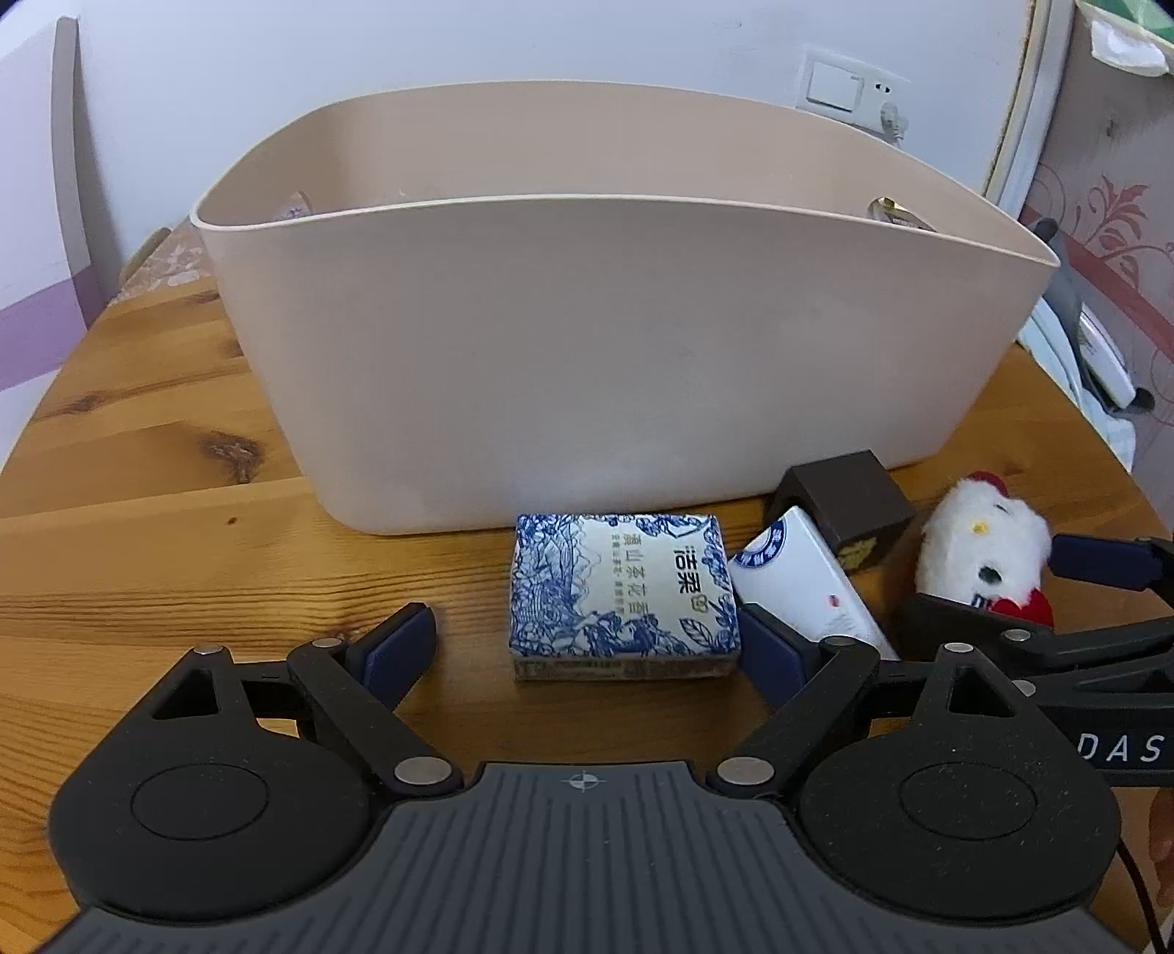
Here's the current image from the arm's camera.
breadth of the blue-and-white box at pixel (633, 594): 6.3 cm
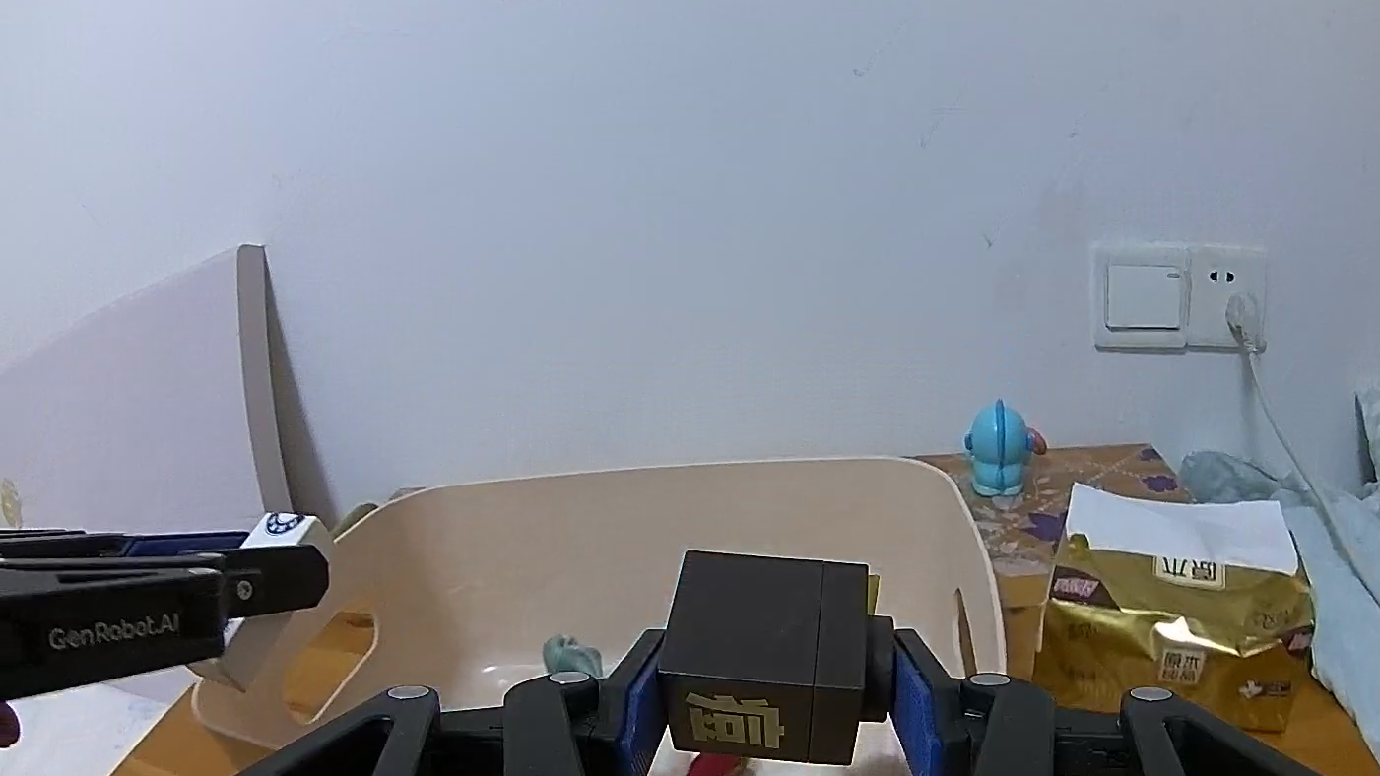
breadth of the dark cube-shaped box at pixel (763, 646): 3.5 cm
